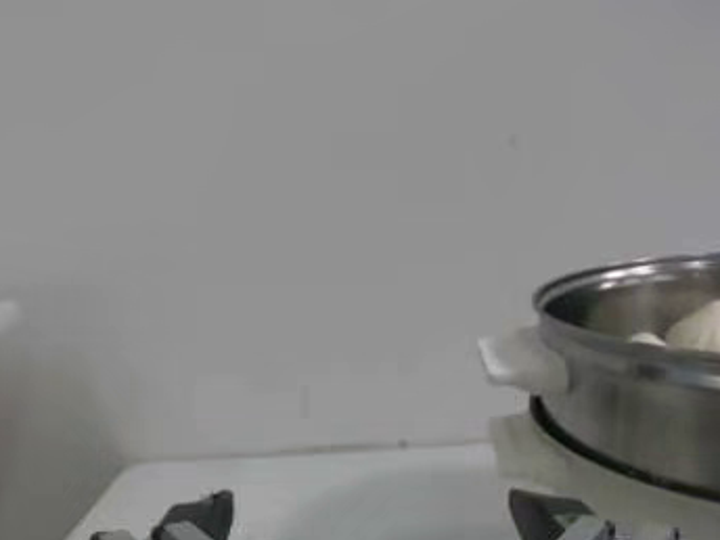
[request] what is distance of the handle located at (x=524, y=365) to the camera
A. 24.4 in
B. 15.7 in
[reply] B. 15.7 in
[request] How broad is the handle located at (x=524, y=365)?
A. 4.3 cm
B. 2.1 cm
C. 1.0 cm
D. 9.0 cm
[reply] A. 4.3 cm
